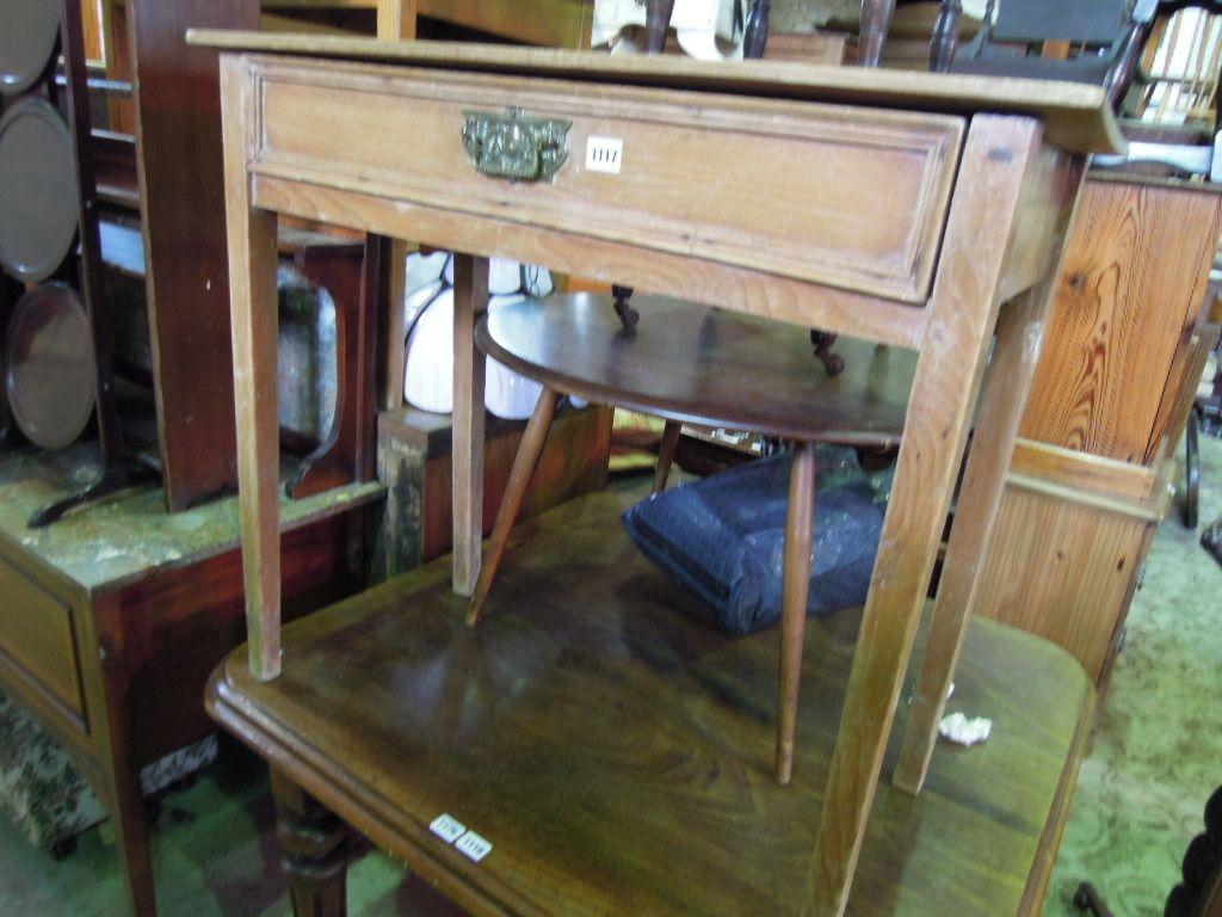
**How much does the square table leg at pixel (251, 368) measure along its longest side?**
Approximately 72.0 cm

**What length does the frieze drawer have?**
Approximately 61.3 cm

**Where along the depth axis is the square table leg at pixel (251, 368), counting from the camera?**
Approximately 132.1 cm

